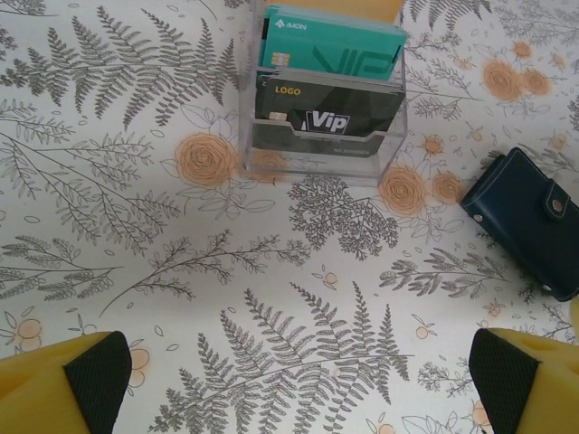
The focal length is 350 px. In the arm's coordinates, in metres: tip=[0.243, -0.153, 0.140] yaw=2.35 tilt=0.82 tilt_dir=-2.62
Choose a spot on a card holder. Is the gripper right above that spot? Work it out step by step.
Card holder: at (519, 205)
Going straight down, the gripper lands at: (241, 343)
Offset right in the image ≈ 0.207 m
Offset up in the image ≈ 0.097 m
Image right, in the arm's axes = (cos(yaw), sin(yaw)) = (cos(2.35), sin(2.35)) = (-0.703, 0.711)
Image up, in the arm's axes = (-sin(yaw), cos(yaw)) = (-0.711, -0.703)
Move = offset right · image right + offset up · image up = 0.207 · (-0.703, 0.711) + 0.097 · (-0.711, -0.703) = (-0.214, 0.079) m
New position = tip + move = (0.243, -0.153) + (-0.214, 0.079) = (0.029, -0.074) m
Distance to move = √((-0.214)² + 0.079²) = 0.228 m
Lined up (within 0.02 m)? 0.228 ≥ 0.02, so no
